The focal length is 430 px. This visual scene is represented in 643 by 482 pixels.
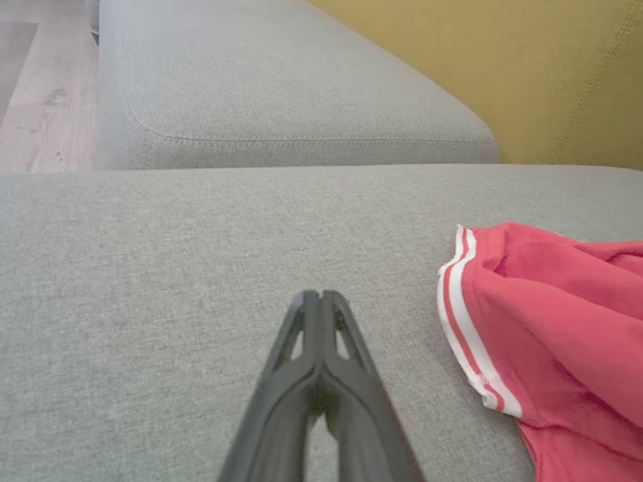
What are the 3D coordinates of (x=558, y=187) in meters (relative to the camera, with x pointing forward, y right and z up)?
(0.438, 0.240, 0.054)

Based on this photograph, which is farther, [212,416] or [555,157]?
[555,157]

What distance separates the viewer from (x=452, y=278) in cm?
20.8

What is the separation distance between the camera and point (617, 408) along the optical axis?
16.3cm

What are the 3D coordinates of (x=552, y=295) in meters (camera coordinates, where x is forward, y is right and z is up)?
(0.183, 0.100, -0.024)

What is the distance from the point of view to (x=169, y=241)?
0.852 ft

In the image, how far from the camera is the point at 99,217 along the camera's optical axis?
0.27 meters

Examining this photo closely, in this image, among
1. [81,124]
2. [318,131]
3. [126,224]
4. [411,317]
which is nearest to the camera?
[411,317]

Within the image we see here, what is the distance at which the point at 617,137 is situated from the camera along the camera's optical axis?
26.22 inches

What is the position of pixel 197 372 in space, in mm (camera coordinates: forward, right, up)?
(185, -55, -58)

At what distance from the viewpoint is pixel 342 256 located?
26.9 cm

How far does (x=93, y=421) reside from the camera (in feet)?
0.53

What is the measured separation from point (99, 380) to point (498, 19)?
80.1cm

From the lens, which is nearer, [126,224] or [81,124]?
[126,224]

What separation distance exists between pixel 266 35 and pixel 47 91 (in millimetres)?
918

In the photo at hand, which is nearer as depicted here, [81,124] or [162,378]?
[162,378]

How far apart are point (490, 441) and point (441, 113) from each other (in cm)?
55.2

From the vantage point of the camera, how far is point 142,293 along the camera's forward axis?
0.22 meters

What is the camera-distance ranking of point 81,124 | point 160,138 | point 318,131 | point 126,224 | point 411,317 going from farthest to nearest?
point 81,124
point 318,131
point 160,138
point 126,224
point 411,317

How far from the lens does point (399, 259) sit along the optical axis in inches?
10.81

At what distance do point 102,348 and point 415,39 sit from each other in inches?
36.69

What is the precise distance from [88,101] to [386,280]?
134.0 centimetres

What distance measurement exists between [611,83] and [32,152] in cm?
117.4
